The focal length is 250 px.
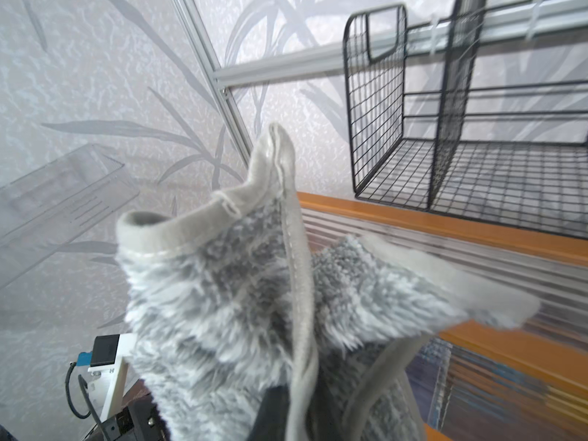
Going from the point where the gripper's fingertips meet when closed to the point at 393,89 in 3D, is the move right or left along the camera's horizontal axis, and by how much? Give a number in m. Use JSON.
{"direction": "right", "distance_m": 0.139}

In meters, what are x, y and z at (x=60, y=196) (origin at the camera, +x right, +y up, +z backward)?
(-0.413, 0.040, -0.442)

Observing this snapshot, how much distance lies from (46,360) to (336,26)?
762mm

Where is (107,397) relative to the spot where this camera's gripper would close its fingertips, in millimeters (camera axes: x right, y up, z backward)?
(-200, -124, -169)

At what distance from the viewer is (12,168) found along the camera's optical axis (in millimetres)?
392

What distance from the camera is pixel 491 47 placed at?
310 mm

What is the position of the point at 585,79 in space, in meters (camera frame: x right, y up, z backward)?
(0.334, 0.151, -0.281)

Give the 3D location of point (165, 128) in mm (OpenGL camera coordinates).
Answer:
(-285, 190, -553)

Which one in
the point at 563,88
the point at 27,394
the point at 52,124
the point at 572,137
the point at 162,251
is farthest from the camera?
the point at 27,394

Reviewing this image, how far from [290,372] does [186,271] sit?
38 mm

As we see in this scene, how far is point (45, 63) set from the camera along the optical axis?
0.397 m

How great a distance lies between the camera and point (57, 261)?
1.493 ft

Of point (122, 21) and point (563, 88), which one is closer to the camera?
point (563, 88)

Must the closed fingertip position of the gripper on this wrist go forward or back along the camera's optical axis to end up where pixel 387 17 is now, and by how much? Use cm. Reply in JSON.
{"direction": "forward", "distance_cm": 23.3}

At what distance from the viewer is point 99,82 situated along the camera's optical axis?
1.487ft

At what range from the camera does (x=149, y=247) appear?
0.220 feet

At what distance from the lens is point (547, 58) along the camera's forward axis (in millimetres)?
290

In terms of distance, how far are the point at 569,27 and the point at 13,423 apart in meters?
0.961

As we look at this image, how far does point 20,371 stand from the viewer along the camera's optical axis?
1.452 ft

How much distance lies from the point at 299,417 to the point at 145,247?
58 millimetres

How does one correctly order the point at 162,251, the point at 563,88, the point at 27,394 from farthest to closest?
1. the point at 27,394
2. the point at 563,88
3. the point at 162,251

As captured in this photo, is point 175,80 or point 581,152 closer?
point 581,152

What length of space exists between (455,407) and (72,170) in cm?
71.9

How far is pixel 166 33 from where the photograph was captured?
518 mm

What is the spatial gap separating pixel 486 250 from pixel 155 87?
2.035 feet

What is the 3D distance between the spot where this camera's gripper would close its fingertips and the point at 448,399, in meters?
0.390
